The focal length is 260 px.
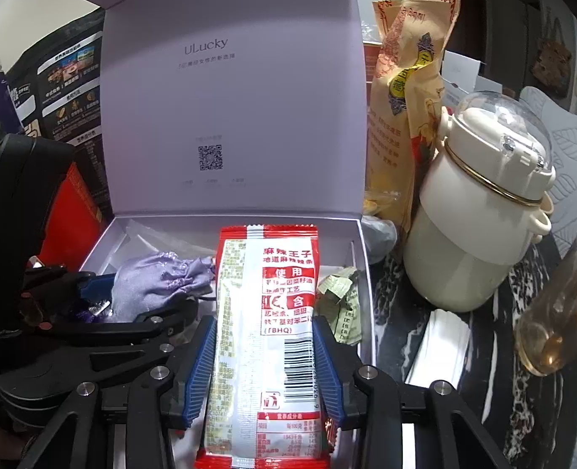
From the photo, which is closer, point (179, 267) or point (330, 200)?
point (179, 267)

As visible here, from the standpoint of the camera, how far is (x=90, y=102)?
16.9 cm

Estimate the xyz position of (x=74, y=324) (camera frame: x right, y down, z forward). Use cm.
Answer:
(-9.9, 4.1, 8.4)

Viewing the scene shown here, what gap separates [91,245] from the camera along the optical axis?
0.610ft

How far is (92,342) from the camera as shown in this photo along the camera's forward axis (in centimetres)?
8.5

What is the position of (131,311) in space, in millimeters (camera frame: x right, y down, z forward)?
(-97, 47, 135)

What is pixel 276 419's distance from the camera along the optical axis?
0.276 ft

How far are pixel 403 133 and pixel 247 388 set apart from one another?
6.96 inches

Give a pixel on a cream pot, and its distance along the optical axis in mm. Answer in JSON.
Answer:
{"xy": [480, 228], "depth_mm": 123}

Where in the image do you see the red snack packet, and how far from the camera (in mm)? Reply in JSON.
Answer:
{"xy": [266, 345], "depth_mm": 107}

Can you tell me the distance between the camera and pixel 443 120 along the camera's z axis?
0.13 meters

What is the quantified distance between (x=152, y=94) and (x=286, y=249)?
161 mm

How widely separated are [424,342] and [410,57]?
0.20 metres

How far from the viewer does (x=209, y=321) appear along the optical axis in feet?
0.35

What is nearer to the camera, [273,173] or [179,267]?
[179,267]

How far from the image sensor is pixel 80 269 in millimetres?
162

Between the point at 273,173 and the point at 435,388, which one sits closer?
the point at 435,388

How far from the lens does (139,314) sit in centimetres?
12.4

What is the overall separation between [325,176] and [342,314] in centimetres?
9.7
